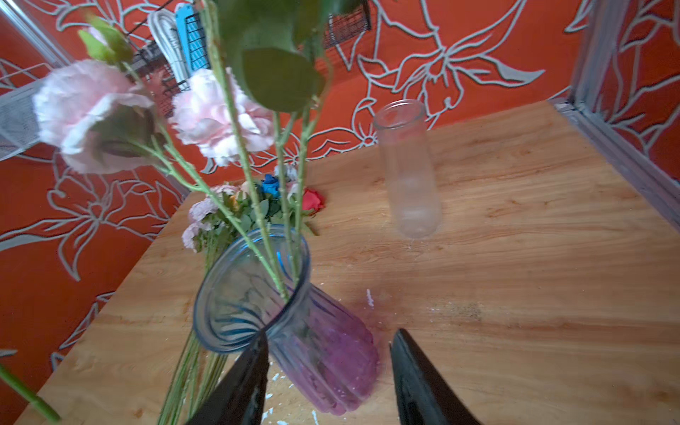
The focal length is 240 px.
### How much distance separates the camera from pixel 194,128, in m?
It's about 0.161 m away.

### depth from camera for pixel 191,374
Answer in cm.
The camera is 40.0 cm from pixel 191,374.

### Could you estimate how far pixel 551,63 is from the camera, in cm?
I'd estimate 49.1 cm.

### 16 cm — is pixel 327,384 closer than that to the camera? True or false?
False.

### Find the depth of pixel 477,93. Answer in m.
0.552 m from the camera.

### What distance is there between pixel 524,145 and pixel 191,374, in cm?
approx 71.6 cm

